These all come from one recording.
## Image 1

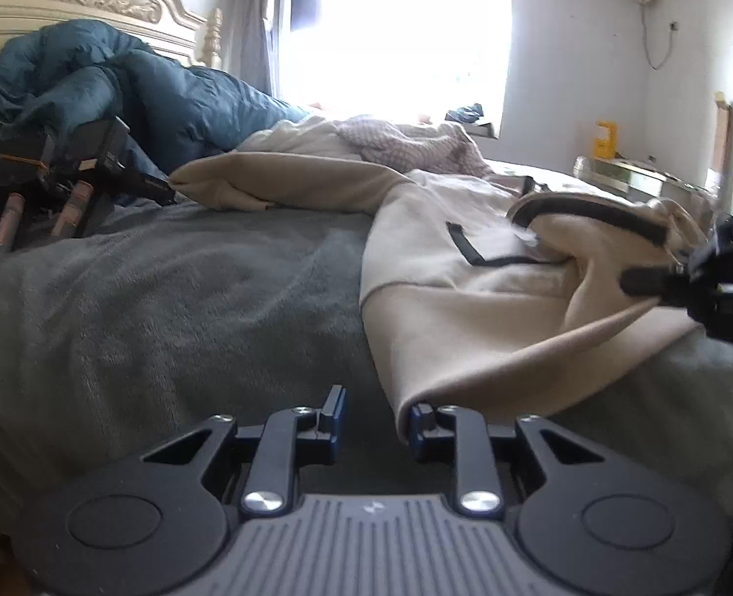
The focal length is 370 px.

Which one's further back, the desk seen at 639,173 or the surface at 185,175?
the desk seen at 639,173
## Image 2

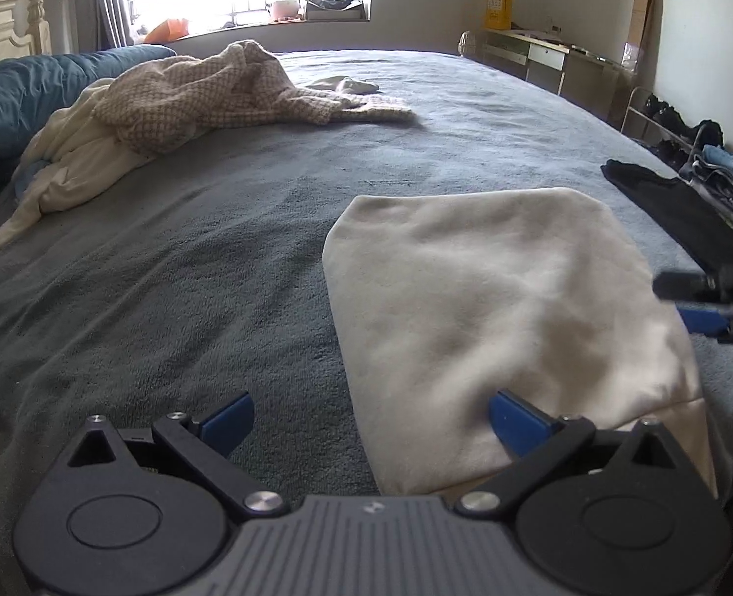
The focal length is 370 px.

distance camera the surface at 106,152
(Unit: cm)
about 41.3 centimeters
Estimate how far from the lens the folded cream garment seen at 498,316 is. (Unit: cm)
about 18.4 centimeters
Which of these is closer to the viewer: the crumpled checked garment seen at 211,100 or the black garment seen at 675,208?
the black garment
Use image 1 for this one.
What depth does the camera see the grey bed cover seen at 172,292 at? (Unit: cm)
about 22.7 centimeters
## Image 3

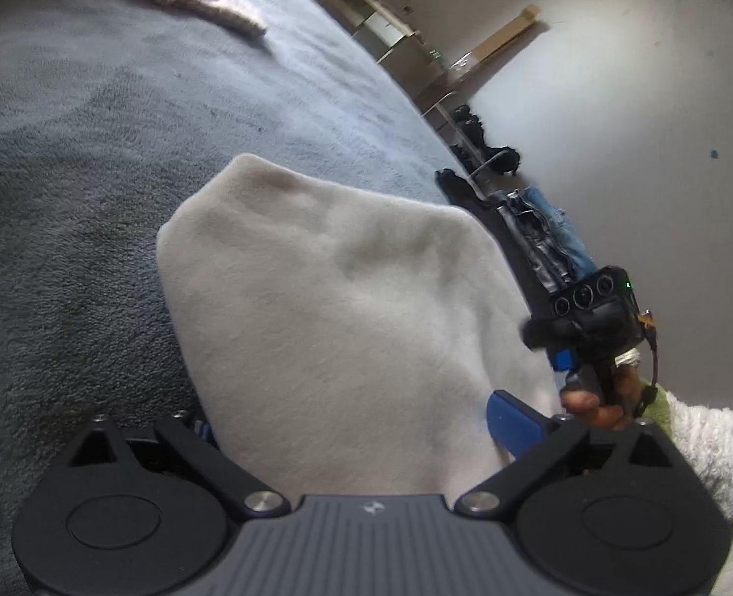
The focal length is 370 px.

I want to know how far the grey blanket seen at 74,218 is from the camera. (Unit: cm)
about 10.5 centimeters
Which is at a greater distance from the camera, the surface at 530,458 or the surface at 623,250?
the surface at 623,250
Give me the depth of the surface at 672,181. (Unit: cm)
about 121.2 centimeters
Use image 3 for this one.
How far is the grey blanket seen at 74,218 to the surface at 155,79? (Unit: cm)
about 13.7 centimeters
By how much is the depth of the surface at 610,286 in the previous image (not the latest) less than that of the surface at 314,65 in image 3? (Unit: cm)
22.6 centimeters
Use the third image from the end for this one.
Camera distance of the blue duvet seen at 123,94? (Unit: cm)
about 53.1 centimeters
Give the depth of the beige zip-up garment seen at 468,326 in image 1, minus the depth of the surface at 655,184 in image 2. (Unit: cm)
-26.8 centimeters
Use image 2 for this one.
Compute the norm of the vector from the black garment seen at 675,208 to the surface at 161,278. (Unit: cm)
about 66.0 centimeters
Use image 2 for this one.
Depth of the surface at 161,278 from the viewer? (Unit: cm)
about 26.8 centimeters
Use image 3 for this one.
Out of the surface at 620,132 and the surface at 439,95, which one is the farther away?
the surface at 439,95
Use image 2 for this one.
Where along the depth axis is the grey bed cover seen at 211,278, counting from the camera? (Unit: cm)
about 27.4 centimeters
